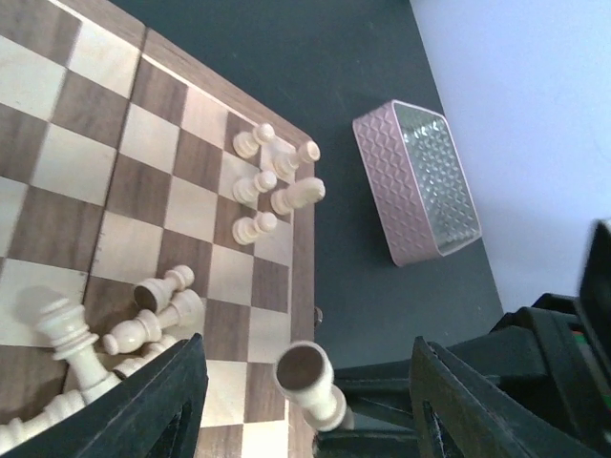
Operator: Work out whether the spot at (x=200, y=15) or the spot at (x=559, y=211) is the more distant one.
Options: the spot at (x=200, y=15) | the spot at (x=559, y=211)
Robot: the spot at (x=559, y=211)
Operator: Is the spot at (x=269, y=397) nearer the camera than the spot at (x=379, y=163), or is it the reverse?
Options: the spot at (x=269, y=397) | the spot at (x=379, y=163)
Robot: the spot at (x=269, y=397)
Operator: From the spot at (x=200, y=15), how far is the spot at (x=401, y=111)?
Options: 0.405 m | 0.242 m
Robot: 0.242 m
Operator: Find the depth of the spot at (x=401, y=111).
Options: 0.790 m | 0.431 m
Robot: 0.431 m
